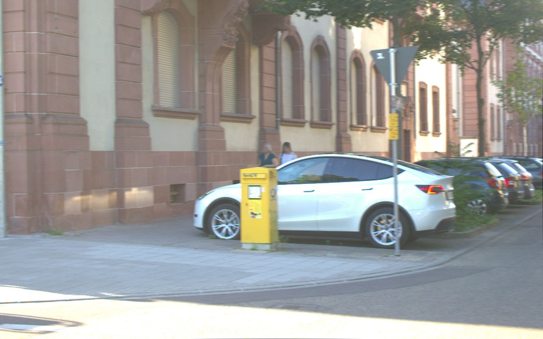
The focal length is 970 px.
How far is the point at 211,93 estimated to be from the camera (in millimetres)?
23270

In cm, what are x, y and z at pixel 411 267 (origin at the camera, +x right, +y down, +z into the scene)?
(197, 141, 1346)

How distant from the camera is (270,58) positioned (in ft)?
88.0

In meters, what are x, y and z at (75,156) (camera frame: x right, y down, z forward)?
(-3.51, -0.18, 17.48)

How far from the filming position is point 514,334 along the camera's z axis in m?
8.12

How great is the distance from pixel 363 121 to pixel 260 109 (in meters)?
10.5

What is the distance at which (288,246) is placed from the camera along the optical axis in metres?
15.7

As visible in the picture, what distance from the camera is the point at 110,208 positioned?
62.7ft

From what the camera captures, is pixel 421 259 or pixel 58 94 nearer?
pixel 421 259

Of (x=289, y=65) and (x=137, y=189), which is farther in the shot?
(x=289, y=65)

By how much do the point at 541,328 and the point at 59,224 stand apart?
10.7 meters

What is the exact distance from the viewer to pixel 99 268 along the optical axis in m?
12.8

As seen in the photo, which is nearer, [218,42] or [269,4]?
[218,42]

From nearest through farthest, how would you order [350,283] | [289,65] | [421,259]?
[350,283] < [421,259] < [289,65]

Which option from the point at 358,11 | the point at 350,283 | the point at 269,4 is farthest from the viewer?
the point at 269,4

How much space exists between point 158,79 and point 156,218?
3.02m

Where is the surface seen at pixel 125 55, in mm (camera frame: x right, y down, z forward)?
(-2918, -2225, 19614)

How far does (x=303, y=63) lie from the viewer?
30.0m

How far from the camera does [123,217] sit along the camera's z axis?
769 inches

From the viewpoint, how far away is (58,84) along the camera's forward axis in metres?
17.3

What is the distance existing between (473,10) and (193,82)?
12847 mm

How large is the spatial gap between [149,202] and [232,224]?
3440 millimetres

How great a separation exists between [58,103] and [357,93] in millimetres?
18683
